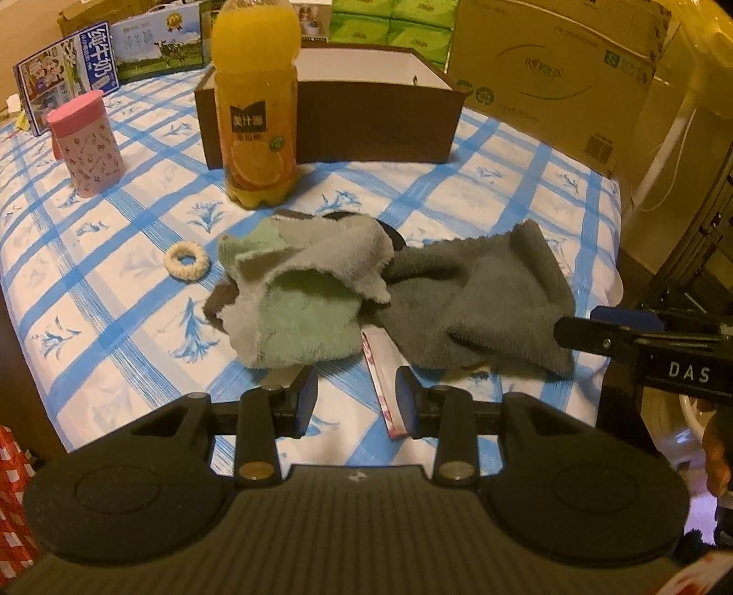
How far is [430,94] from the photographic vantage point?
14.64 inches

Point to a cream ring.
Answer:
[187, 260]

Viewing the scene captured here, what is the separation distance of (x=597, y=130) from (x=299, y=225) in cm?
59.8

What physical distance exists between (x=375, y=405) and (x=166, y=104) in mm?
704

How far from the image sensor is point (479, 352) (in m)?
0.247

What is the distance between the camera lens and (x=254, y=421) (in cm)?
8.0

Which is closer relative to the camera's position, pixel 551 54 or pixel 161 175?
pixel 161 175

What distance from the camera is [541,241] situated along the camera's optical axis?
28.2cm

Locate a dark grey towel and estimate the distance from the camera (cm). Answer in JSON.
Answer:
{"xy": [486, 297], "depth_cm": 26.1}

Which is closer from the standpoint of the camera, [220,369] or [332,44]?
[220,369]

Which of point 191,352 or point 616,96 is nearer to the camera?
point 191,352

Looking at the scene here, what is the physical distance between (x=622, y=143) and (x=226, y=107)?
674 mm

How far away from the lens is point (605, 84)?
41.2cm

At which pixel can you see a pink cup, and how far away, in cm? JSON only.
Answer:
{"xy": [87, 141], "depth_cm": 31.4}

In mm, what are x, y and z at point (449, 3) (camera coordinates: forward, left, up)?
(493, -186, 582)

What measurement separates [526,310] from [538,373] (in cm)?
6.5

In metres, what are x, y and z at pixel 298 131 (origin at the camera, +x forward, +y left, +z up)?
(0.391, 0.074, 0.198)

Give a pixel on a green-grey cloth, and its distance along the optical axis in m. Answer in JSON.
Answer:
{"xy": [303, 301], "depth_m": 0.235}

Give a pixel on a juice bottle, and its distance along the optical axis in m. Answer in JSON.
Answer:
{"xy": [255, 100], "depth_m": 0.274}

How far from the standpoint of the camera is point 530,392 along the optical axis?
263mm

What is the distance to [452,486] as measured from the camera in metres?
0.056

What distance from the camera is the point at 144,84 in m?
0.658

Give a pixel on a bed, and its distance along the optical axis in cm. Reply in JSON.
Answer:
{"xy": [527, 182], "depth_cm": 46.8}
